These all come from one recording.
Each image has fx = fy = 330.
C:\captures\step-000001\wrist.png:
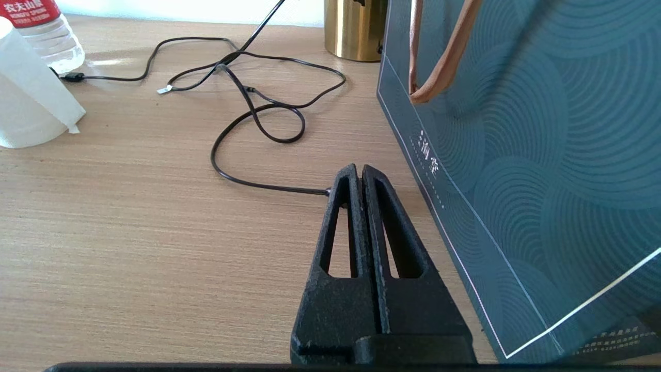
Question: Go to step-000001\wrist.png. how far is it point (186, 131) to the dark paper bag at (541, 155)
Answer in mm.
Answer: ~340 mm.

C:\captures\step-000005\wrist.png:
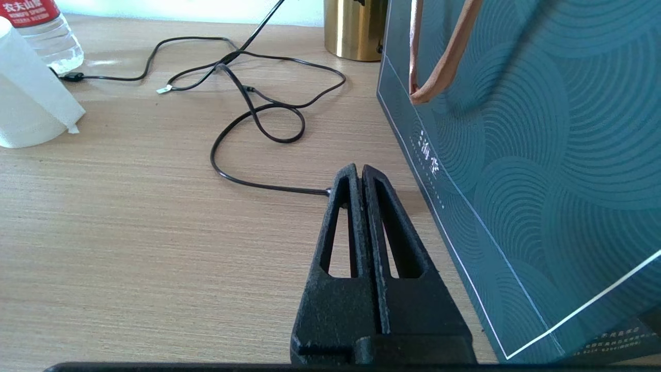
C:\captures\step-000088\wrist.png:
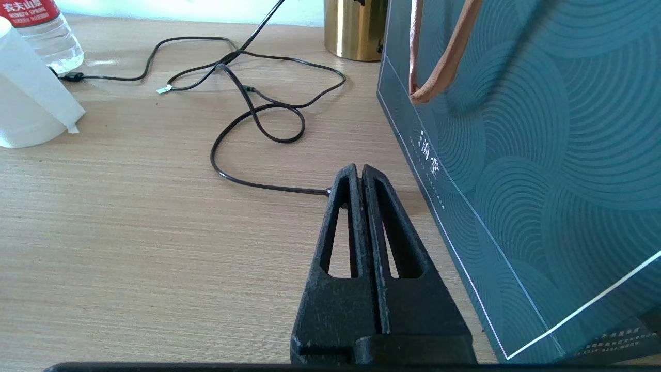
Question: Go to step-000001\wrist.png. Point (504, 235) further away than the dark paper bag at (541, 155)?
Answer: Yes.

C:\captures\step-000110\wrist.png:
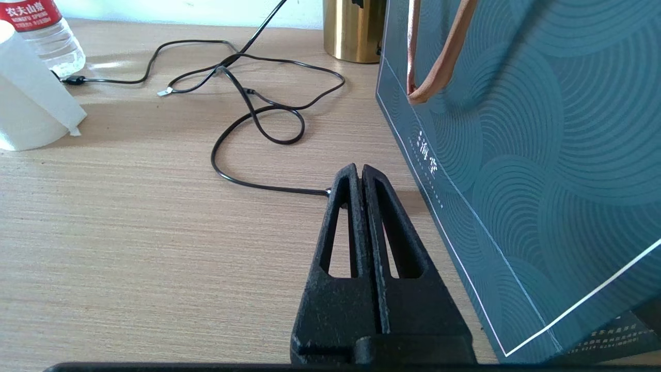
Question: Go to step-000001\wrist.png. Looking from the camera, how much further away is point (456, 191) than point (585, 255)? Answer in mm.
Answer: ~110 mm.

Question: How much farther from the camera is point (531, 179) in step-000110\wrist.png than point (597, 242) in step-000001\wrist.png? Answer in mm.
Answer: 33 mm.

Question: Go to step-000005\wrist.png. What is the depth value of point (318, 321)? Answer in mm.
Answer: ~72 mm.

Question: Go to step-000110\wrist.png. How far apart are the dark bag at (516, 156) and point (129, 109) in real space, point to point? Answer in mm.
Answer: ~421 mm.

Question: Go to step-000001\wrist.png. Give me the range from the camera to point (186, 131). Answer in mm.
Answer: ~369 mm.

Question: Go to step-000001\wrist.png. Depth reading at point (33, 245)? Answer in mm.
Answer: ~270 mm.

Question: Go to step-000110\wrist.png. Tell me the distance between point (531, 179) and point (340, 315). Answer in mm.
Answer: ~138 mm.

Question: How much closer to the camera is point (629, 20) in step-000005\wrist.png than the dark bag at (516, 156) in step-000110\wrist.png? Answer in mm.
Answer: 64 mm.

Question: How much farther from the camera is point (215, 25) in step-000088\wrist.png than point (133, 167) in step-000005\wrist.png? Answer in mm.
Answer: 220 mm.

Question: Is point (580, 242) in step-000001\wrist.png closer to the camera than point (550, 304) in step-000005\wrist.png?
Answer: Yes.

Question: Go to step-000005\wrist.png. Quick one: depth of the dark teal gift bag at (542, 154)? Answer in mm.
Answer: ~155 mm.

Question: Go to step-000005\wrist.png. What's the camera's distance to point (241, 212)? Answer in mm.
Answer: ~294 mm.

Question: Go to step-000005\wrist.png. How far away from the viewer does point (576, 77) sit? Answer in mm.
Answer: ~131 mm.

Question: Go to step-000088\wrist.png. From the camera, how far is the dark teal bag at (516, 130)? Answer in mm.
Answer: ~170 mm.

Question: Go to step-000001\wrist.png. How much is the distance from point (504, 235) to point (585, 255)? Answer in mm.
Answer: ~57 mm.

